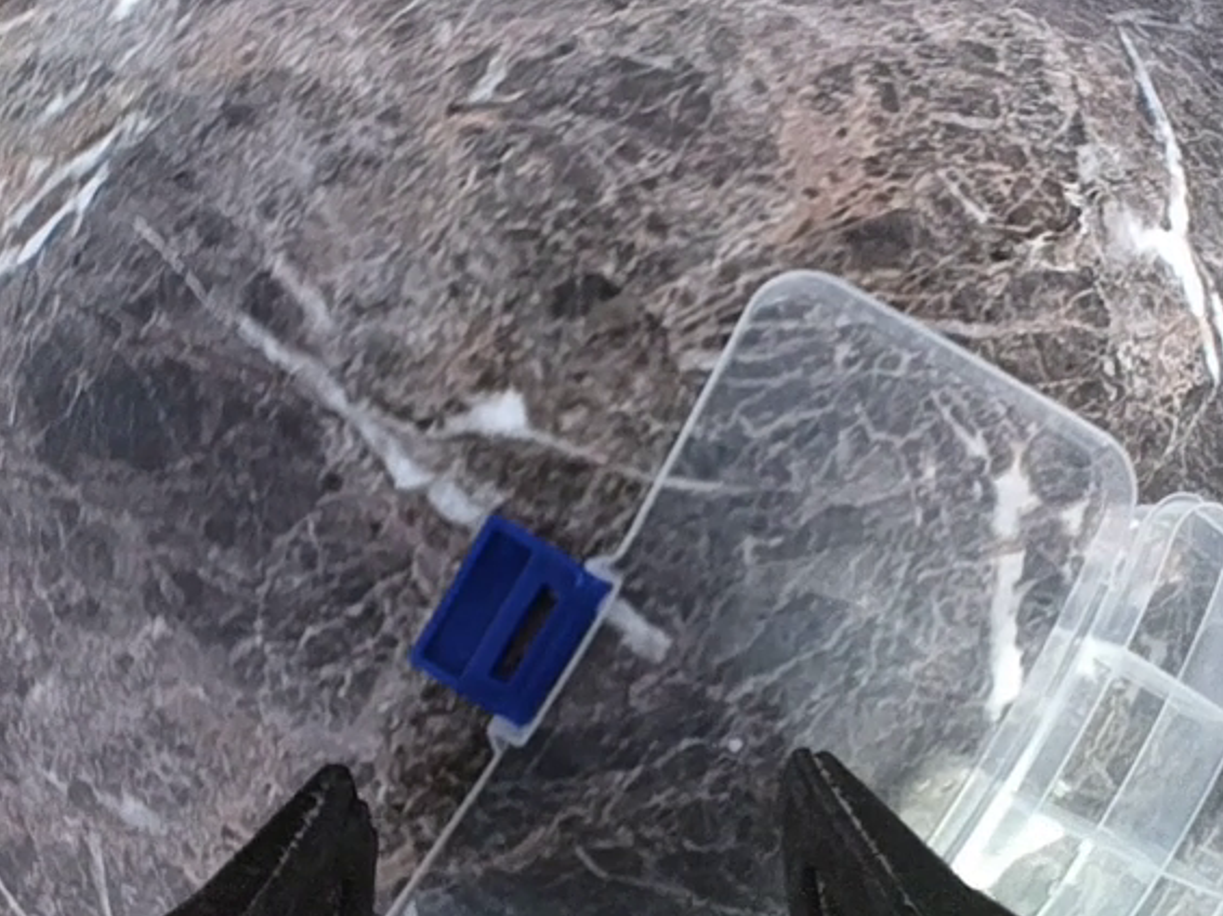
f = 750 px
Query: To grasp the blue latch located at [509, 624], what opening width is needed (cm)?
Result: around 2.0 centimeters
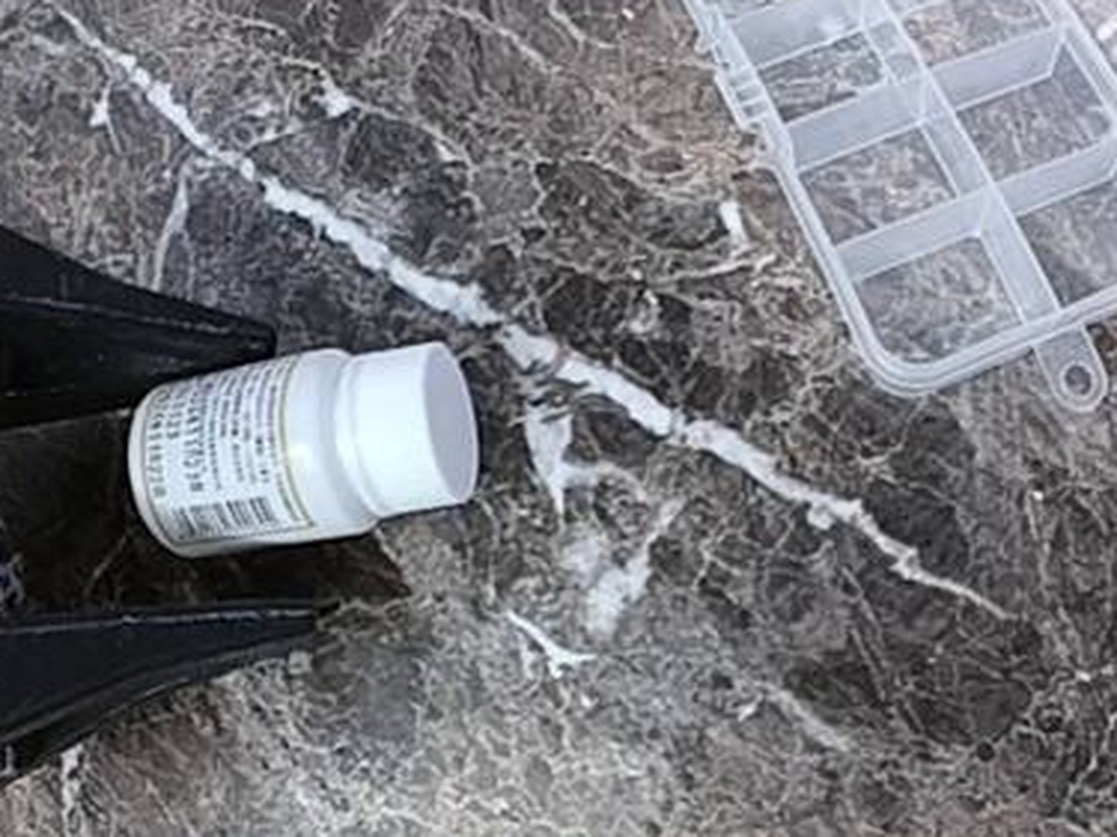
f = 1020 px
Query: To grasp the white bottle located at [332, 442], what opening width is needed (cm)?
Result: around 3.1 centimeters
